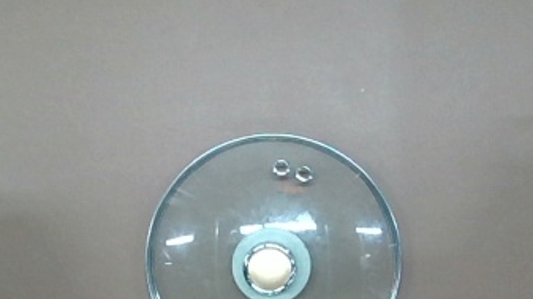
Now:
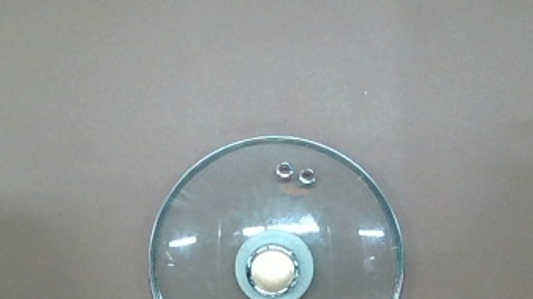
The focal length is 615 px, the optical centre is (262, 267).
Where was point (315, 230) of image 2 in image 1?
[312, 228]
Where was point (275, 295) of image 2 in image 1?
[273, 293]
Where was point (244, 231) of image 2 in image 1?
[241, 229]
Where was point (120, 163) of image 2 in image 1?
[117, 162]
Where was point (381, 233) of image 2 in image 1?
[379, 231]
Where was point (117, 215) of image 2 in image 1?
[114, 214]
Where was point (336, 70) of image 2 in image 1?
[332, 67]
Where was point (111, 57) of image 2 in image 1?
[107, 56]
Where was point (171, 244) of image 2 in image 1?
[168, 242]
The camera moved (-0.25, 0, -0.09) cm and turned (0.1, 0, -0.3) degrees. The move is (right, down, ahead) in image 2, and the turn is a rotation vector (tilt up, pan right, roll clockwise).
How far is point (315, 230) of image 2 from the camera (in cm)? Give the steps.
Match in image 1: (312, 228)
Lens distortion: small
Corrected for the turn = (312, 228) rotated by (-0.1, 0, 0.3) degrees = (312, 229)
Parallax in x = 312 − 315 = -3 px, too small to triangulate
Estimated depth ≈ 56.8 cm
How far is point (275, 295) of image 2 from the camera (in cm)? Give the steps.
Match in image 1: (273, 293)
Lens distortion: small
Corrected for the turn = (273, 293) rotated by (-0.1, 0, 0.3) degrees = (273, 294)
Parallax in x = 273 − 275 = -2 px, too small to triangulate
Estimated depth ≈ 53.5 cm
